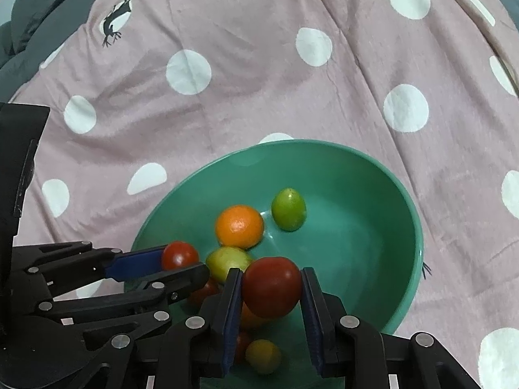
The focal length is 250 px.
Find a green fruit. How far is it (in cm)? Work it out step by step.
Pixel: (287, 207)
Opposite edges: (276, 194), (301, 225)
Span in pixels = sqrt((301 - 276)^2 + (225 - 194)^2) = 40 px
Actual span: about 3.7 cm
Distance = focal length * actual span / span in pixels = 250 * 3.7 / 40 = 23.1 cm
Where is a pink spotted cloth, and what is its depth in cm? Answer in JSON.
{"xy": [335, 36], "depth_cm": 31.7}
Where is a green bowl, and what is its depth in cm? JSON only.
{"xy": [360, 236], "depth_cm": 21.1}
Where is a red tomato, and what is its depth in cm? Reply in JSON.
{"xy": [271, 284], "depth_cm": 10.1}
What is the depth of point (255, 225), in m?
0.225
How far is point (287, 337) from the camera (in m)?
0.176
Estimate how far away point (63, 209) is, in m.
0.325
